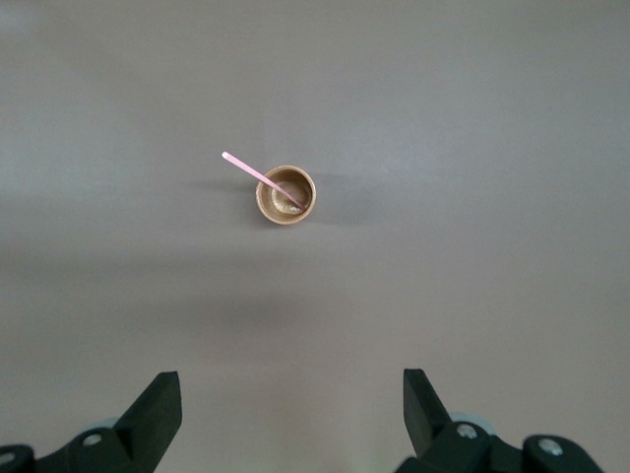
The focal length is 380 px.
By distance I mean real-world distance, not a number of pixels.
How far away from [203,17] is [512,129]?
53.7cm

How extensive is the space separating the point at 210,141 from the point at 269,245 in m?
0.201

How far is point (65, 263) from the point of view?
66.5 centimetres

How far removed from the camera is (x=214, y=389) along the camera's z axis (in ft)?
2.242

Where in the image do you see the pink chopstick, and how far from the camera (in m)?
[258, 176], 0.491 m

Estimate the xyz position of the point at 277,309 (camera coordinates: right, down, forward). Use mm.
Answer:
(-70, 125, 665)

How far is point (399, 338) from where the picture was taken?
26.19 inches

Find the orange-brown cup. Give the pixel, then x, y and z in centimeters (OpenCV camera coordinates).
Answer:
(285, 194), at (-4.7, -6.4, 56.7)

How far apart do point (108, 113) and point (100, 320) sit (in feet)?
1.181

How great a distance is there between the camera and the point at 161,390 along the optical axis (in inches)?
5.22

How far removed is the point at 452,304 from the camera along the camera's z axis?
65.7cm

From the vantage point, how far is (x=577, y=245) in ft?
2.100

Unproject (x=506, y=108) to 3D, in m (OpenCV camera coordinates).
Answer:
(0.309, -0.211, 0.619)

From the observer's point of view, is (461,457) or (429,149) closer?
(461,457)

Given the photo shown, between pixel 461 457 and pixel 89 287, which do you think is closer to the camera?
pixel 461 457

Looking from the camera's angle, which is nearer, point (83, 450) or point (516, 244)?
point (83, 450)

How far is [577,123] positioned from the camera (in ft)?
2.029

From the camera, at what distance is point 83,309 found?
673mm

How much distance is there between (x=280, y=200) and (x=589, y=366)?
61.0cm
